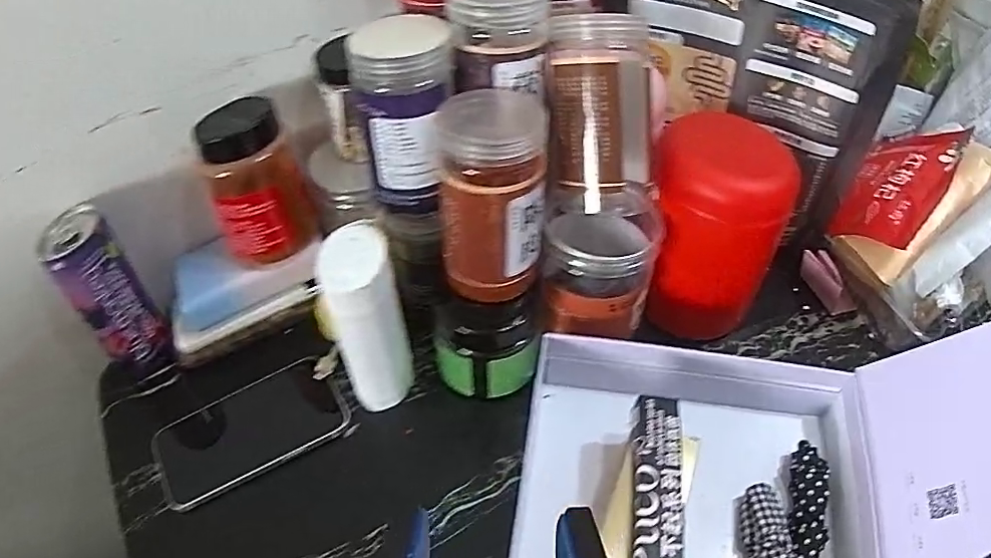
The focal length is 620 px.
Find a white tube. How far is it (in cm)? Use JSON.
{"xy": [351, 266], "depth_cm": 33.6}
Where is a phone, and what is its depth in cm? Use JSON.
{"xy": [279, 414], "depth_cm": 42.4}
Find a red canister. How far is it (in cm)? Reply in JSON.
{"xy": [730, 184], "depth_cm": 34.7}
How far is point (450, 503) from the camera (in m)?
0.391
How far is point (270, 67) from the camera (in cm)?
37.3
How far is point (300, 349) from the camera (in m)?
0.458
